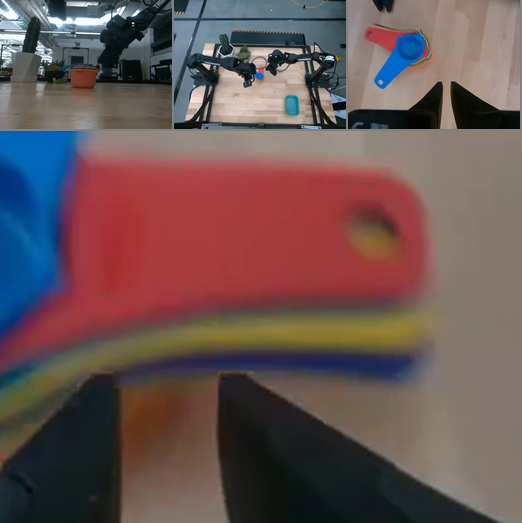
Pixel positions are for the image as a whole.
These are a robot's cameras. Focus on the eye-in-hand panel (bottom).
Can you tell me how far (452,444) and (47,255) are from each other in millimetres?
110

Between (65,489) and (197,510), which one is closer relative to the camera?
(65,489)

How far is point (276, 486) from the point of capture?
0.271 feet

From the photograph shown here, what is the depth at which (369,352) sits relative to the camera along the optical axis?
0.153 meters

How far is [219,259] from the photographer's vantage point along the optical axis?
14.9 cm

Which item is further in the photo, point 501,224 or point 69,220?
point 501,224

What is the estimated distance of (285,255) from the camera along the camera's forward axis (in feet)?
0.493

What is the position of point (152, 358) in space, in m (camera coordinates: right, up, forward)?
(-0.023, -0.007, 0.148)

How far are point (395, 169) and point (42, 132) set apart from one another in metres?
0.108

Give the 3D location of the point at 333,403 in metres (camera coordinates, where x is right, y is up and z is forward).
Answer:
(0.018, -0.020, 0.199)

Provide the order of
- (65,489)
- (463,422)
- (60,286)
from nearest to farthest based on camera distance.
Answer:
(65,489)
(60,286)
(463,422)

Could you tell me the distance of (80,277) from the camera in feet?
0.486

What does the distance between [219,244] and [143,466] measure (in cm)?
8.1

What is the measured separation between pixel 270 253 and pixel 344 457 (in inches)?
3.02

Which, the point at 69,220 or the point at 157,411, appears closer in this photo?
the point at 69,220

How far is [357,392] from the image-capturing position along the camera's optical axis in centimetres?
19.9

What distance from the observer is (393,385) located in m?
0.198

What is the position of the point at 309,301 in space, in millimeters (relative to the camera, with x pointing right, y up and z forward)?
(9, 5, 149)

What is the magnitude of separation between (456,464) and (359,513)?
5.03 inches

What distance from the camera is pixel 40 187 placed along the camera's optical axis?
150 mm

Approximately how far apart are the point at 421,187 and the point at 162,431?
10.2 centimetres

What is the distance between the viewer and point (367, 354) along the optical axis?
154 mm

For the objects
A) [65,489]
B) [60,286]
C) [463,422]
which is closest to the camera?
[65,489]
